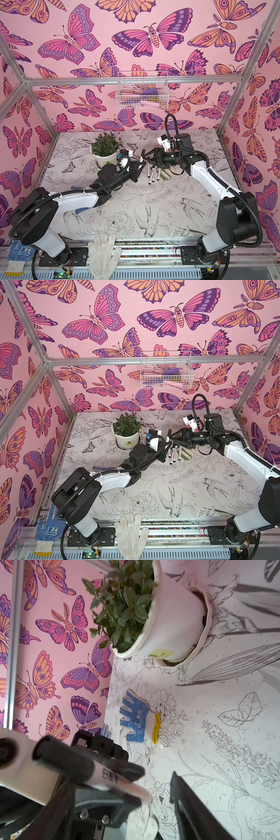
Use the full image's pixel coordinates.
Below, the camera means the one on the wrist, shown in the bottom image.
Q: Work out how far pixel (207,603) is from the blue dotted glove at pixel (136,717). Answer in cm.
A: 32.4 centimetres
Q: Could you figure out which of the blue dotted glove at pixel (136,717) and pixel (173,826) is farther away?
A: the blue dotted glove at pixel (136,717)
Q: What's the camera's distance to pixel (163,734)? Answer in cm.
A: 39.9 centimetres
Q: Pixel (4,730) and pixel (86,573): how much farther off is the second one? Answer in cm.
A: 49.9 centimetres
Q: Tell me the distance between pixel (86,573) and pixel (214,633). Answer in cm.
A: 59.8 centimetres
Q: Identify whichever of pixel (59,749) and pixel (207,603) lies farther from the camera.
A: pixel (207,603)
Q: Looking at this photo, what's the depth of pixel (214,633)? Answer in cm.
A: 30.8 centimetres
